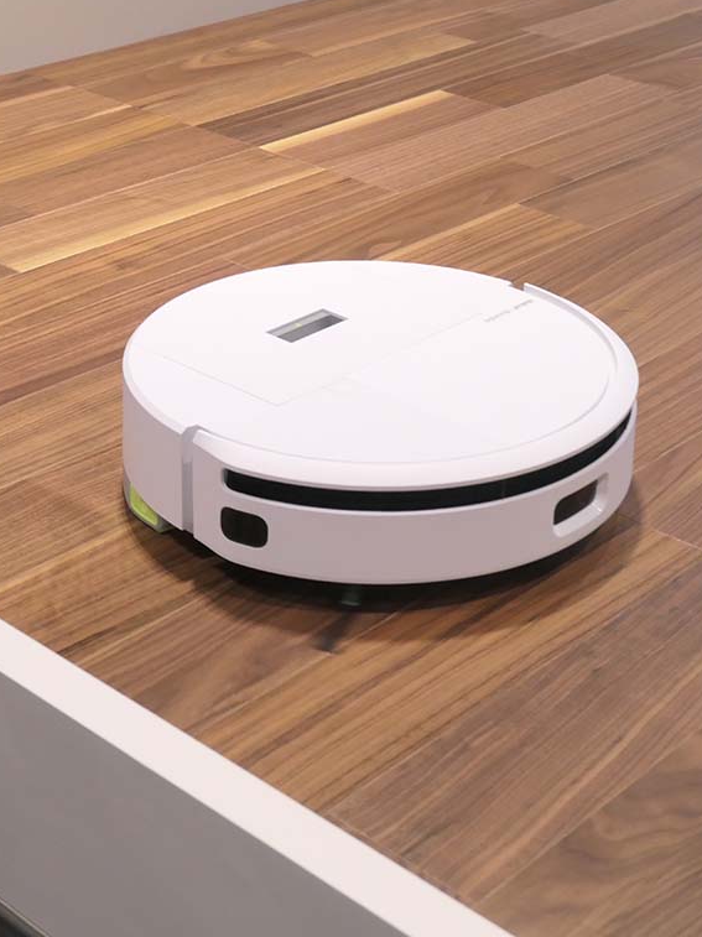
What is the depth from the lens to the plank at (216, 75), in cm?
214.7
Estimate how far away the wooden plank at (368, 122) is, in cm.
196.5
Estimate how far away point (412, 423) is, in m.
1.178
